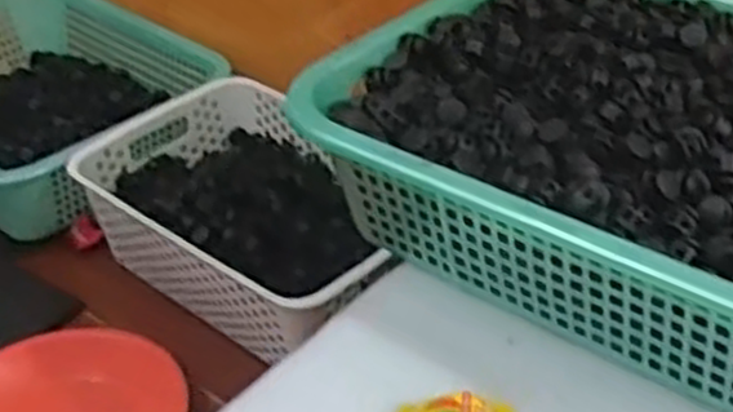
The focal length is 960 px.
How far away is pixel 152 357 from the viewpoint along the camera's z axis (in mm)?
827

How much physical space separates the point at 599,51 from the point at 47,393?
0.510 metres

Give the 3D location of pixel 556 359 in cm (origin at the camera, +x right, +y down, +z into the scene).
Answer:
(9.8, 7.9, 48.7)

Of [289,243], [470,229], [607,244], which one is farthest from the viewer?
[289,243]

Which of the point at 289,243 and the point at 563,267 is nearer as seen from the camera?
the point at 563,267

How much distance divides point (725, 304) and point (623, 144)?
0.124 metres

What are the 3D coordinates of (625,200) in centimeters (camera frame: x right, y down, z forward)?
(13.0, -0.3, 47.6)

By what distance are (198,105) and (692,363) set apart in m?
0.639

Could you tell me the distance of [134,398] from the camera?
809mm

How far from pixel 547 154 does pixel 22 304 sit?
0.557 meters

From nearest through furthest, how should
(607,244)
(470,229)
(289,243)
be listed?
(607,244) < (470,229) < (289,243)

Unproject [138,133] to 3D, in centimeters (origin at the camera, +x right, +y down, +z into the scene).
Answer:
(-21.3, -6.8, 93.5)

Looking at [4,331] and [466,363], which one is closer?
[466,363]

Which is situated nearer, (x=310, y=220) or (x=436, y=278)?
(x=436, y=278)

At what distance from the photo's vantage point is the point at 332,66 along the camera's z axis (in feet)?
1.914

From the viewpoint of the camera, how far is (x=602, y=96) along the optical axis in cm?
56.4

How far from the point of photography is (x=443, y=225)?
516 millimetres

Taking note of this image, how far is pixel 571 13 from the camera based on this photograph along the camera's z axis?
638 millimetres

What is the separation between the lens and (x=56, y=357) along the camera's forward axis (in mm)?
816

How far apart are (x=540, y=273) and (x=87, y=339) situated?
0.473m

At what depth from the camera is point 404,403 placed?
47.7 cm

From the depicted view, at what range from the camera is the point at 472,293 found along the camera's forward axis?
0.520m

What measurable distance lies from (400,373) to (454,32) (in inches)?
9.46
